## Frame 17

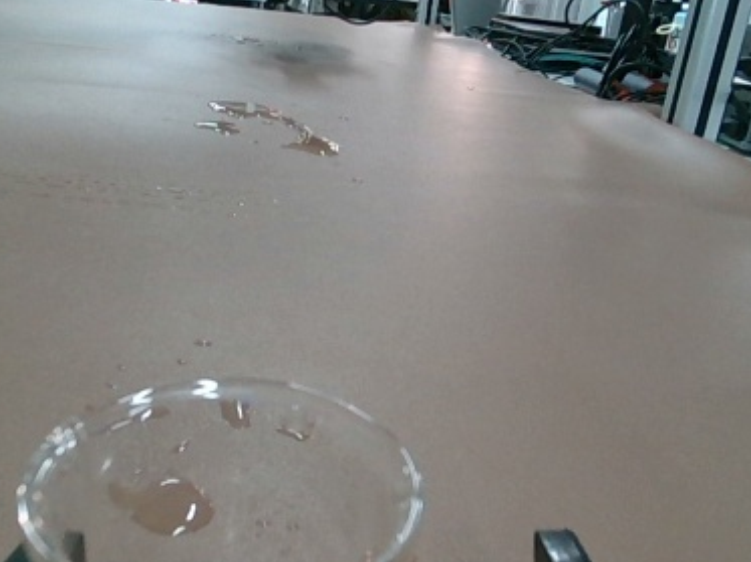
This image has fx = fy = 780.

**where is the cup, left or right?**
Left

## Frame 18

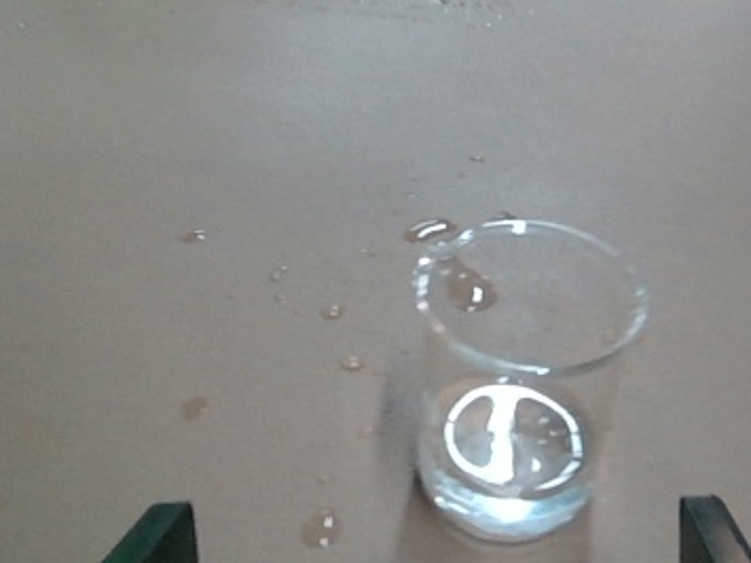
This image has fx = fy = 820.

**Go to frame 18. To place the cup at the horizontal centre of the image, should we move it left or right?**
Left

